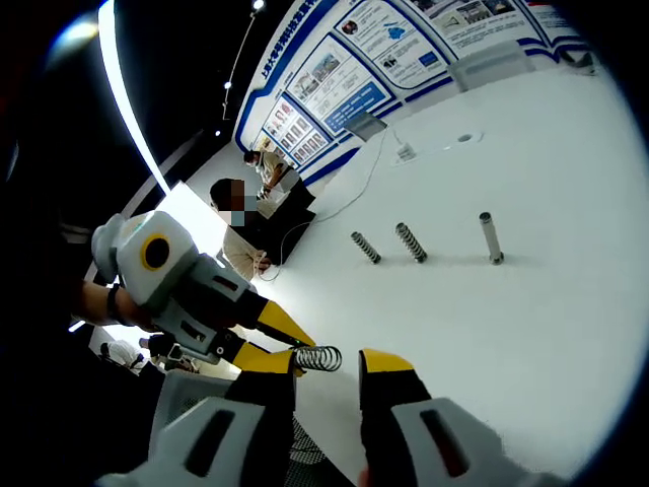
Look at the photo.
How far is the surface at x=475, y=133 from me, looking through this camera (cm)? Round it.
It's about 34 cm away.
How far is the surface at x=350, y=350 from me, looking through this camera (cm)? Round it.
It's about 23 cm away.
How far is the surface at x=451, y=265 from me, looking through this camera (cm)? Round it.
It's about 21 cm away.
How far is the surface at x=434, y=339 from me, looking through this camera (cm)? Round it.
It's about 17 cm away.
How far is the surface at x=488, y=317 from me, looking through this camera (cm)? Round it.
It's about 14 cm away.
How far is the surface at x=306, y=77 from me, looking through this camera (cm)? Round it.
It's about 199 cm away.
